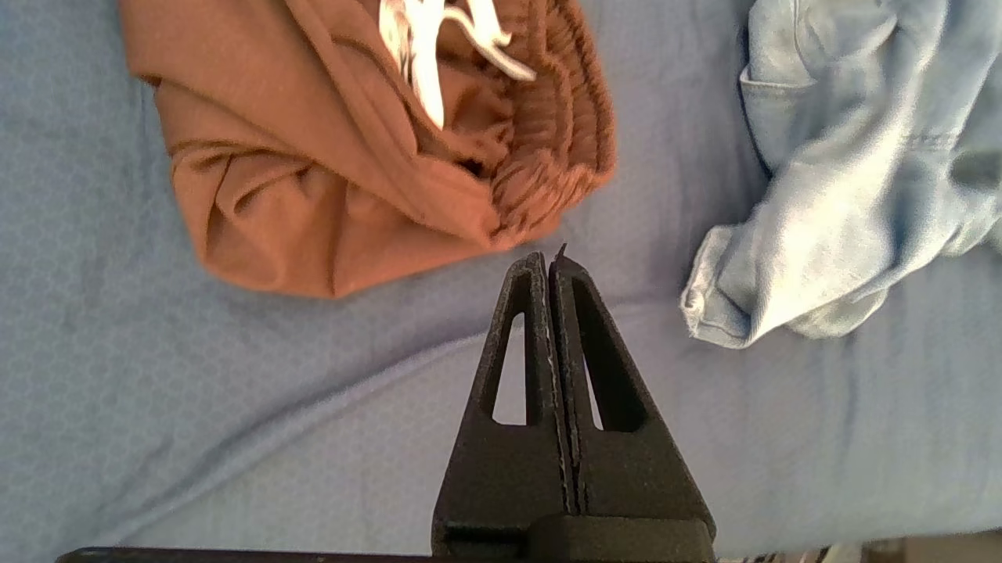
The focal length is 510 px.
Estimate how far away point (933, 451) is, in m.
0.411
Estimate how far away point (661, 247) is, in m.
0.364
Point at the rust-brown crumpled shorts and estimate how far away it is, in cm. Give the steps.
Position in the image: (344, 157)
Endpoints: (167, 149), (615, 149)
Size in pixels = 615 - 167 = 448 px
Actual size: about 21.4 cm
Distance = focal length * actual size / size in pixels = 510 * 21.4 / 448 = 24.4 cm
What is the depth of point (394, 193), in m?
0.240
